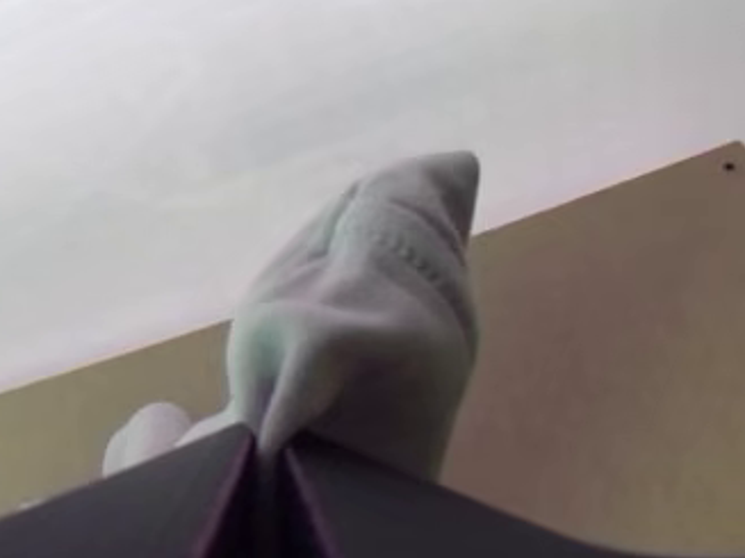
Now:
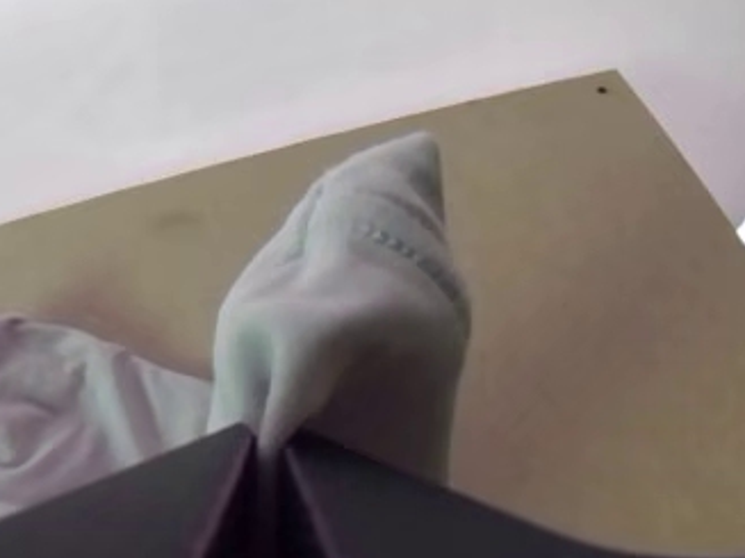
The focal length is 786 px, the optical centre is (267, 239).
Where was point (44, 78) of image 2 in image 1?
[142, 202]
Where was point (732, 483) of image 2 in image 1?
out of view
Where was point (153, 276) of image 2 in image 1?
hidden
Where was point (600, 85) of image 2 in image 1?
[726, 161]
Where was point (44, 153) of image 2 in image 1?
[146, 277]
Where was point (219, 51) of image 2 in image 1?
[328, 158]
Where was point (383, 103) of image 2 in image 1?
[500, 193]
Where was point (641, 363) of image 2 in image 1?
out of view
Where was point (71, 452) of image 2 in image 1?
out of view
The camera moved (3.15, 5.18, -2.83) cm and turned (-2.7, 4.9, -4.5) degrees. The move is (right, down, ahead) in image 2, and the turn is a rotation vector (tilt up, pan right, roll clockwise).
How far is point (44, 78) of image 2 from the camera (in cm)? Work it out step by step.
In image 1: (142, 202)
Lens distortion: too large to triangulate
Depth by eye ≈ 47.7 cm
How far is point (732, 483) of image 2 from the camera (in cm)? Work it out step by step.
In image 1: out of view, so can't triangulate
Depth by eye ≈ 30.0 cm
